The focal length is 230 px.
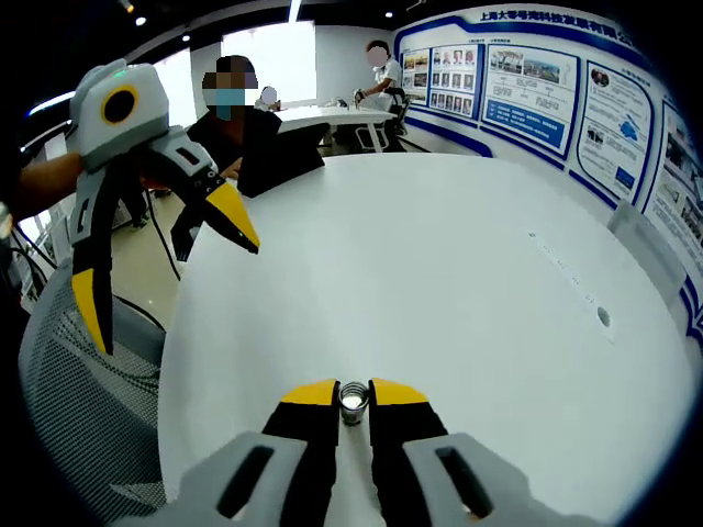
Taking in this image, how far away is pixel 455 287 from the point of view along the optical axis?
25.4 cm

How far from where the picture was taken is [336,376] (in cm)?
18.3

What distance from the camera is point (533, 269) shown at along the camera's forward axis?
276mm

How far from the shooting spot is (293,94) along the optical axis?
3.16m

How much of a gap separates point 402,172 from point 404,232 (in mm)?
261

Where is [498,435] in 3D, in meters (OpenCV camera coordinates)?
(0.120, 0.138, 0.131)

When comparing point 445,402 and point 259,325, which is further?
point 259,325

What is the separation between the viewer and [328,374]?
18.3 cm

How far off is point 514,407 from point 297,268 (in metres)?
0.28

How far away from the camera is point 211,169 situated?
0.12m

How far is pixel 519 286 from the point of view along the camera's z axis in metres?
0.25

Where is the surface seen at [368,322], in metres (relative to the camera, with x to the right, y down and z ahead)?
(0.013, 0.049, 0.222)

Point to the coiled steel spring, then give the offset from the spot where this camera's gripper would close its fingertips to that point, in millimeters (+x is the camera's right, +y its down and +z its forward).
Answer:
(354, 400), offset (-5, 5, -17)

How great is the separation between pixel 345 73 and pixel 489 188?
4288mm

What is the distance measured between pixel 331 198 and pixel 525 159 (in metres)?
2.30

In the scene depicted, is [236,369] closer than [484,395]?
No

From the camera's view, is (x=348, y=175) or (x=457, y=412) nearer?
(x=457, y=412)

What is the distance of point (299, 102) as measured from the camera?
3.29 meters
